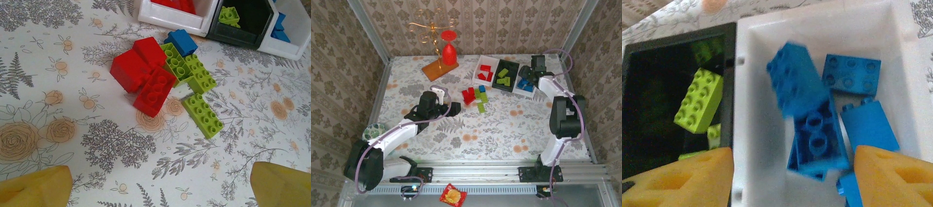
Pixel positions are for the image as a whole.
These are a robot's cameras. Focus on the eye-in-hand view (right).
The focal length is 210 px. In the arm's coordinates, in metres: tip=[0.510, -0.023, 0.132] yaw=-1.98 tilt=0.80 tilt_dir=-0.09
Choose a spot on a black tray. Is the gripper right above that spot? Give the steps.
Black tray: pixel (649, 109)
Going straight down, the gripper lands at: (831, 150)
Gap right in the picture ~ -0.164 m
Gap up in the picture ~ 0.039 m
Picture right, in the arm's axes = (cos(yaw), sin(yaw)) = (cos(-1.98), sin(-1.98)) = (-0.398, -0.917)
Picture up, in the arm's axes = (-sin(yaw), cos(yaw)) = (0.917, -0.398)
Move = gap right * picture right + gap up * picture up = -0.164 * (-0.398, -0.917) + 0.039 * (0.917, -0.398) = (0.101, 0.135) m
Goal = tip + move = (0.510, -0.023) + (0.101, 0.135) = (0.611, 0.112) m
Length of the move = sqrt(0.101**2 + 0.135**2) = 0.169 m
Lined up (within 0.02 m)? 0.169 >= 0.02, so no
